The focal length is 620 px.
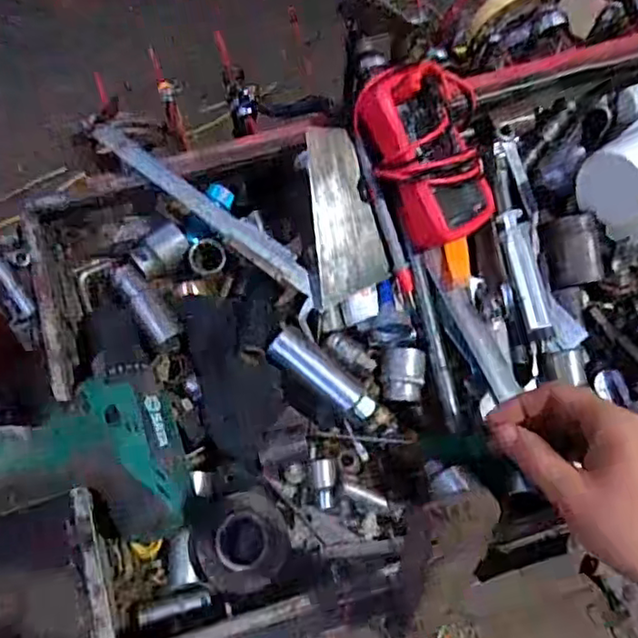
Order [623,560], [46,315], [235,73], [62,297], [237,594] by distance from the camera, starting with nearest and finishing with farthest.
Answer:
[623,560], [237,594], [46,315], [62,297], [235,73]

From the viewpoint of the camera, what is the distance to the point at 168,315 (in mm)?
498

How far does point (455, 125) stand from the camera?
504 mm

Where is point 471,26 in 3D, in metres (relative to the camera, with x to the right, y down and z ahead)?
(0.144, -0.276, 0.585)

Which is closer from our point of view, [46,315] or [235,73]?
[46,315]

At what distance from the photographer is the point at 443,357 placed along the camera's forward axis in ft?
1.607

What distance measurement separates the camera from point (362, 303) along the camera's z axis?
49.0 cm

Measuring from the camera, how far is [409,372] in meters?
0.485

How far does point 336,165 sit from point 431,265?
11.2cm

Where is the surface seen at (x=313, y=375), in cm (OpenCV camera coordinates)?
(-0.4, 4.2, 46.3)

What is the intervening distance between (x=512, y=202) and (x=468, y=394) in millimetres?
173

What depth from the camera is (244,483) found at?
456mm

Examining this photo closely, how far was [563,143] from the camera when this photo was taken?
54.6 centimetres

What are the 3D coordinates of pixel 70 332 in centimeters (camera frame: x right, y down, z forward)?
(-20.1, 1.1, 50.1)

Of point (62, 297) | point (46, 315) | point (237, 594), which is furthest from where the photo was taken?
point (62, 297)

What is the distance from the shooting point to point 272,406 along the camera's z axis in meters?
0.477

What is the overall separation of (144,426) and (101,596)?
109 mm

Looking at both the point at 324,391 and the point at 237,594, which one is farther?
the point at 324,391

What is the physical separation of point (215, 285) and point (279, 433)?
0.134 meters

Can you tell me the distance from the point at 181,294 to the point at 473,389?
24.6 cm

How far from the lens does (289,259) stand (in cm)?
48.6

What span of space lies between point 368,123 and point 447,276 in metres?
0.137

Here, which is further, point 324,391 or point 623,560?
point 324,391
